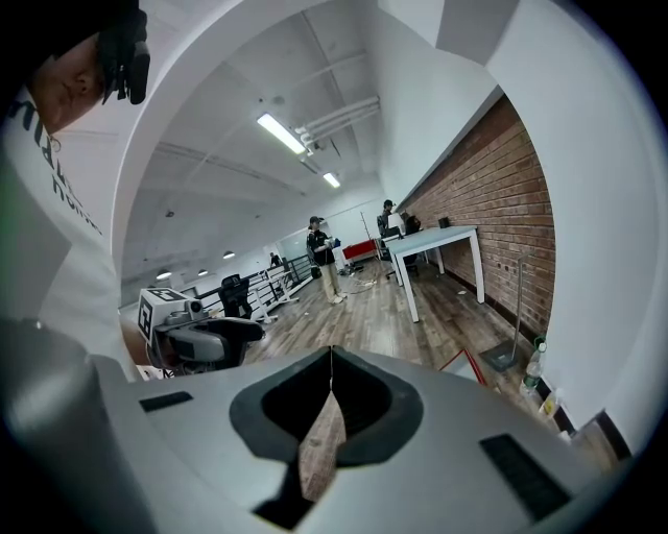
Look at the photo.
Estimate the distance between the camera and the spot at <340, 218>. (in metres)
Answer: 5.05 meters
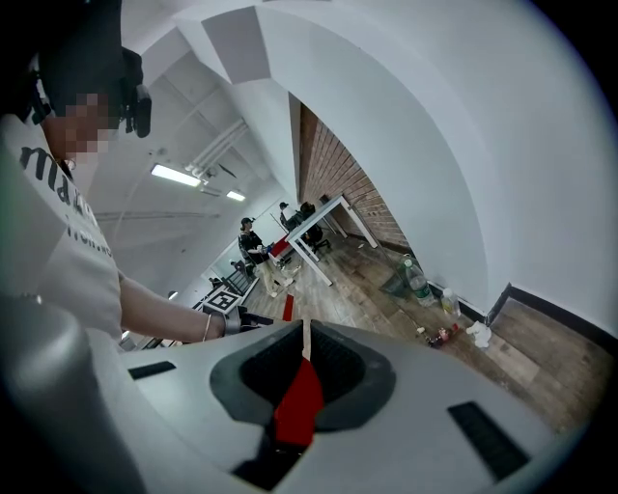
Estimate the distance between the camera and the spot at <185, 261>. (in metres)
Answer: 4.47 meters
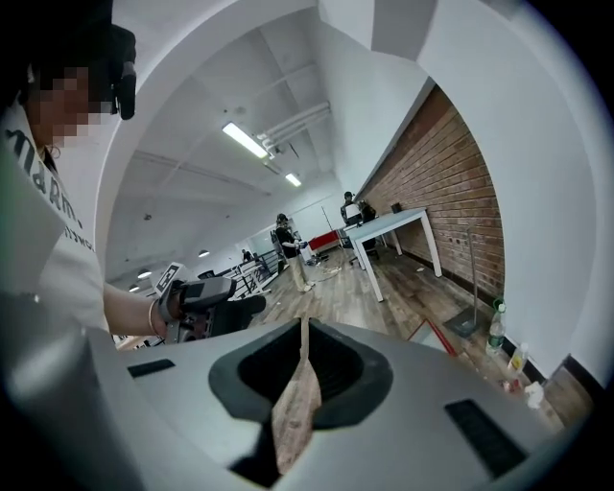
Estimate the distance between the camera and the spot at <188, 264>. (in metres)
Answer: 5.11 meters
